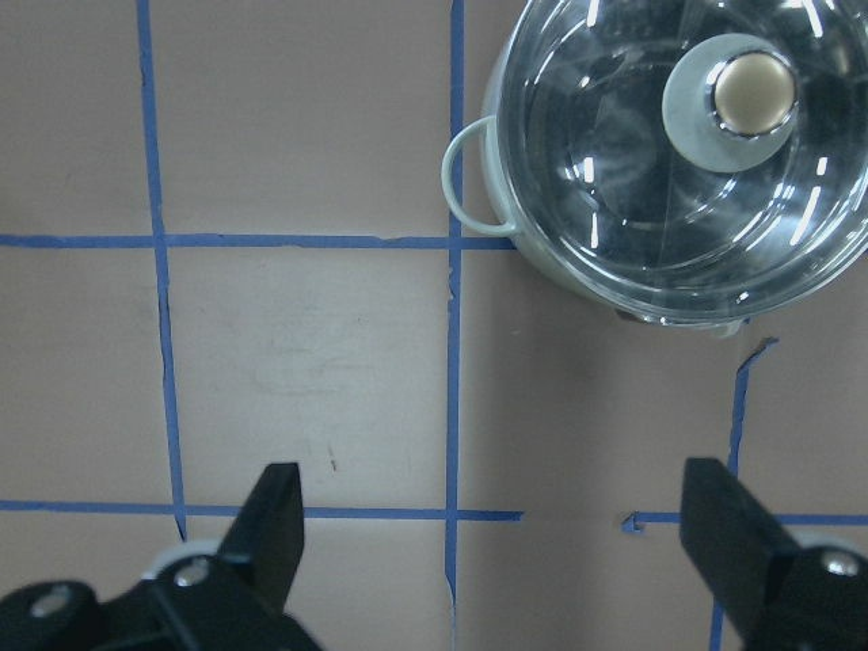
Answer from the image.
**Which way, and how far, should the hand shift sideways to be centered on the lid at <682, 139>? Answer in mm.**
107 mm right

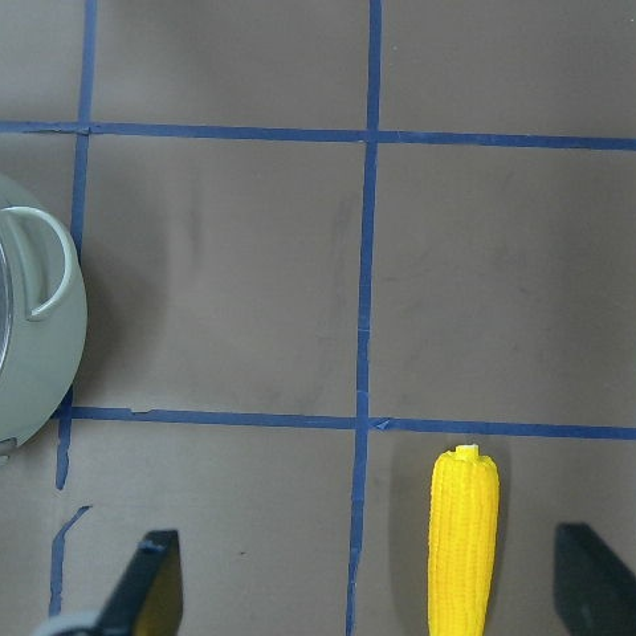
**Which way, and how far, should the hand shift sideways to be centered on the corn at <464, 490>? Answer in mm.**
93 mm right

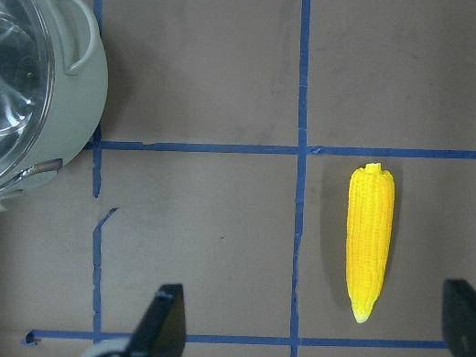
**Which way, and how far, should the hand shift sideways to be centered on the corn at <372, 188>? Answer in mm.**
87 mm right

